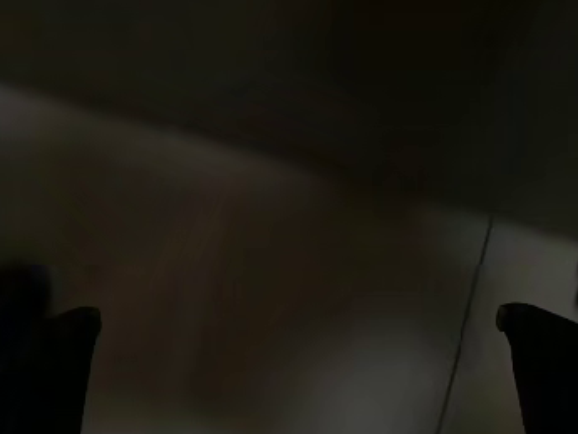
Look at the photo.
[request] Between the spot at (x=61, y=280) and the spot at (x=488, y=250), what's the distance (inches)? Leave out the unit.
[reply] 18.4
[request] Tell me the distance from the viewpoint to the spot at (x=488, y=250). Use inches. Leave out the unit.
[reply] 31.0
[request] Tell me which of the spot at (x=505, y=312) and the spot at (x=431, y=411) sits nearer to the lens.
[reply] spot at (x=505, y=312)
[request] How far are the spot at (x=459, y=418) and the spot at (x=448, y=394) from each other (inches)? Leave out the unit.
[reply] 1.3
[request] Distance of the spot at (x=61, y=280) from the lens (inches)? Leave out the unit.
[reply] 24.7
